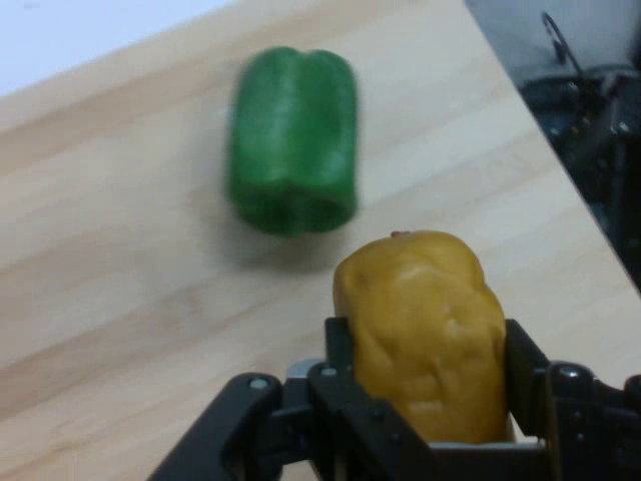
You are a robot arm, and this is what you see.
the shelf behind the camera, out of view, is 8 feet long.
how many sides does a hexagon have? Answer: a hexagon has six sides.
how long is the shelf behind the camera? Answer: 8 feet
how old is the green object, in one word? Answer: unknown
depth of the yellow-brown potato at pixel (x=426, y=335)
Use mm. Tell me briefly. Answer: From the lens, the yellow-brown potato at pixel (x=426, y=335) is about 161mm away.
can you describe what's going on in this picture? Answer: a black gripper is holding a lumpy yellow-brown object that looks like a potato or pepper. a green bell pepper, slightly blurry, lies nearby on a pale wood surface. some dark equipment shows past the edge in the top right.
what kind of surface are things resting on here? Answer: it's a light wooden surface with visible grain.
